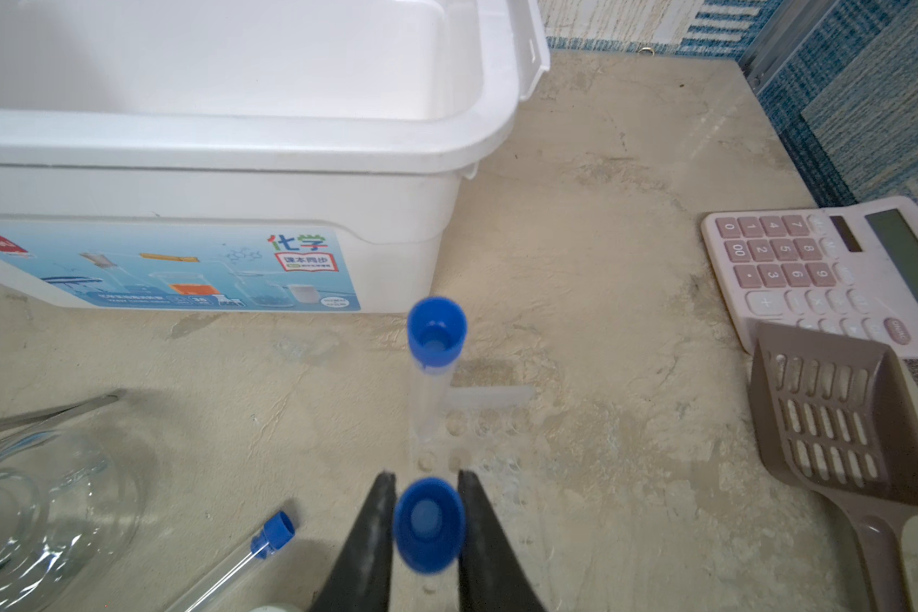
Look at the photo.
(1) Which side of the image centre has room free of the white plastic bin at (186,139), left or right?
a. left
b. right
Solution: b
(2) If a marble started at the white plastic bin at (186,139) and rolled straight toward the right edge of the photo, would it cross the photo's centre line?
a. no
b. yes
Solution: b
